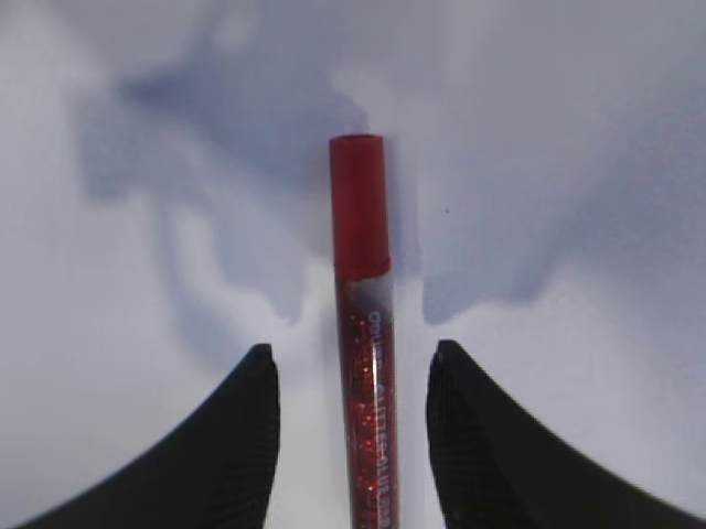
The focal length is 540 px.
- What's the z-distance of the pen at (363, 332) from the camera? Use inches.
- Somewhere near 5.2 in.
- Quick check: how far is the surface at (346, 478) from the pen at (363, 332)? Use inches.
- roughly 2.3 in
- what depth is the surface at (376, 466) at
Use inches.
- Approximately 5.8 in.
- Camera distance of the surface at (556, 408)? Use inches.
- 5.9 in, roughly.
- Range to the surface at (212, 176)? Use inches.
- Roughly 5.5 in.
